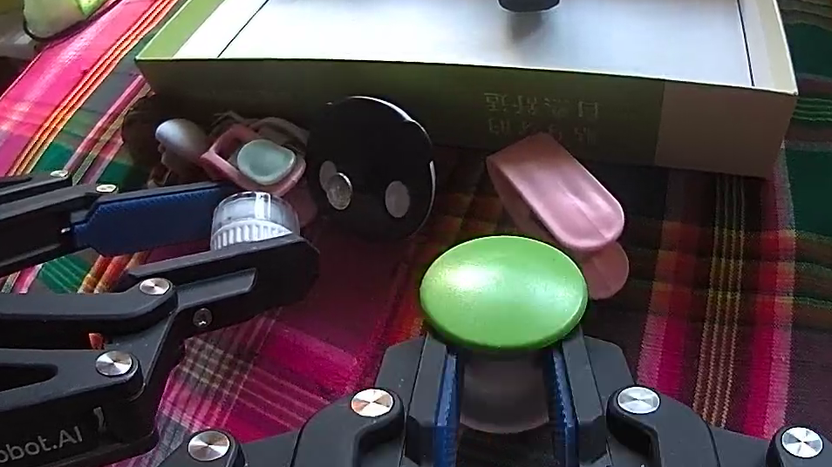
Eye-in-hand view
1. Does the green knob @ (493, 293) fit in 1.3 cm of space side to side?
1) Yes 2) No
2
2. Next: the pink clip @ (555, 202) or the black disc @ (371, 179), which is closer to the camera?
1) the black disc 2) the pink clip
2
